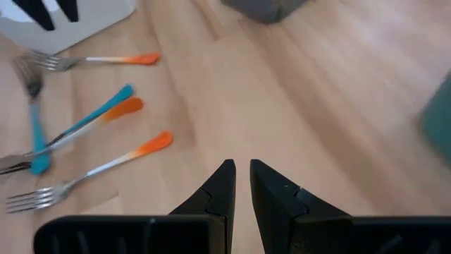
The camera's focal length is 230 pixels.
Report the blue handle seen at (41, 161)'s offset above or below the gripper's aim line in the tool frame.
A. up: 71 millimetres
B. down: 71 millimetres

B

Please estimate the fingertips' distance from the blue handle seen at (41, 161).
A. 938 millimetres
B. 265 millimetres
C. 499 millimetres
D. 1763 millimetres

B

